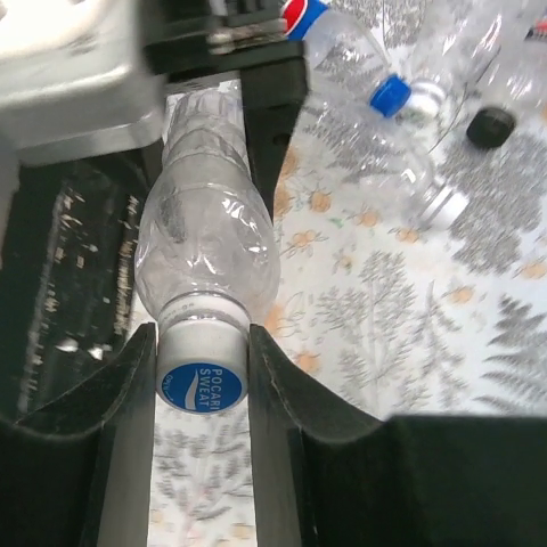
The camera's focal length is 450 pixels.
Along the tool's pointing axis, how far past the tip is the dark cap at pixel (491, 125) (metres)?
0.233 m
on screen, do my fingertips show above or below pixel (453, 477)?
Above
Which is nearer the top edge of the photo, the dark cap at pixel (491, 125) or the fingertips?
The dark cap at pixel (491, 125)
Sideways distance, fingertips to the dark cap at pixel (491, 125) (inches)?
Right 8.6 in
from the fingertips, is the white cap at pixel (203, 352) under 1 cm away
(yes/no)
No
